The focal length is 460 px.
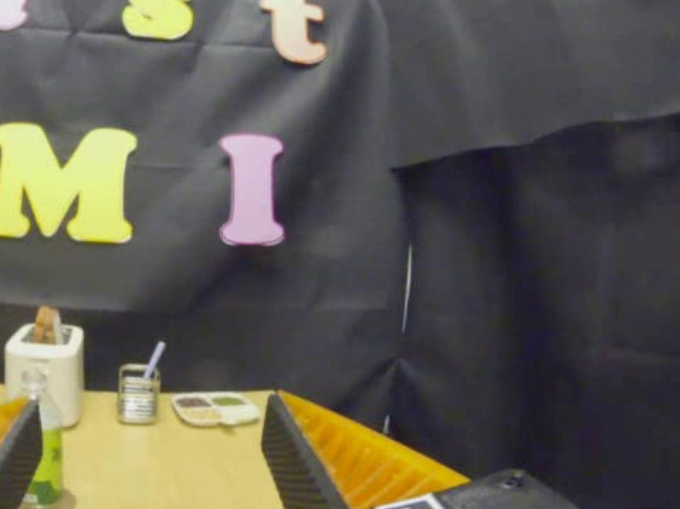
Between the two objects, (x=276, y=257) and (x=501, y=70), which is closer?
(x=501, y=70)

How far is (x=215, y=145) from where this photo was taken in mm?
1020

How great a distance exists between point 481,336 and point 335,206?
0.512 meters

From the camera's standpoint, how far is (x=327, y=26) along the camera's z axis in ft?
3.842

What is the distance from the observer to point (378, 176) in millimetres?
1180

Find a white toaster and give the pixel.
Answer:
[46, 367]

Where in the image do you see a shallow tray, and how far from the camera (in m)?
(215, 409), 0.803 m

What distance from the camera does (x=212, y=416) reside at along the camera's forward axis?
0.769m

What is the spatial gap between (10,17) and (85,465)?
117.9 cm

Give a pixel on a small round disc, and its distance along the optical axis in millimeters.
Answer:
(46, 506), 375 millimeters

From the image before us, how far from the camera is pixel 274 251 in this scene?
107.6 cm

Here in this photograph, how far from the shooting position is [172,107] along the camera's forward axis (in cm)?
98.4

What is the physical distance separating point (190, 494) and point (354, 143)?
98.4 centimetres

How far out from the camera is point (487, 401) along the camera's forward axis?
931 millimetres

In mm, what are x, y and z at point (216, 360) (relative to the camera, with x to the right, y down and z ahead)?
(-271, 285, 1008)

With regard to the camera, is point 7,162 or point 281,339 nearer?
point 7,162

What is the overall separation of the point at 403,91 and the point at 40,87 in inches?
37.21

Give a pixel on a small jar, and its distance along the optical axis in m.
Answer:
(136,396), 0.723 m

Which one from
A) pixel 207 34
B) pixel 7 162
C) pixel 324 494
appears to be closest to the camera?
pixel 324 494

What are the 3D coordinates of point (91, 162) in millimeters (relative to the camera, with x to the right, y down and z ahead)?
(-542, -237, 886)

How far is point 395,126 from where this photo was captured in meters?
1.207
